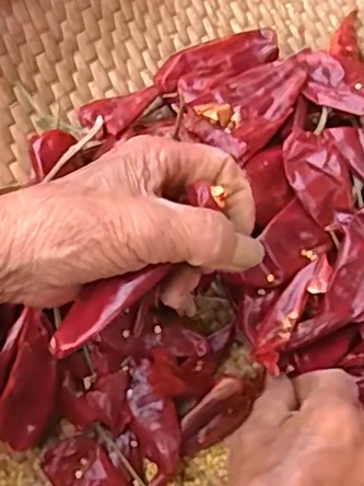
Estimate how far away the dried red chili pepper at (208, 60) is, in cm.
42.0
